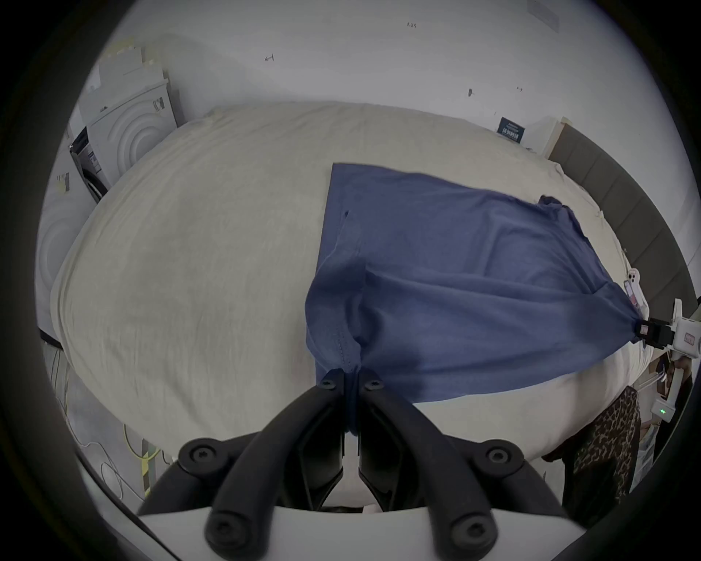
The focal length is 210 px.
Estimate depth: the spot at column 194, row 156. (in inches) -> Looks like 14.1 inches.
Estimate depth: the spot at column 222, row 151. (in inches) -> Looks like 14.1 inches.
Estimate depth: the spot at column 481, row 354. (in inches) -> Looks like 6.5 inches.
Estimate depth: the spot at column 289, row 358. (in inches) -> Looks like 6.2 inches.
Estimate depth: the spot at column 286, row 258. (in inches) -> Looks like 8.2 inches.
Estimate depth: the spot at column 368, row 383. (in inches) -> Looks like 3.5 inches.
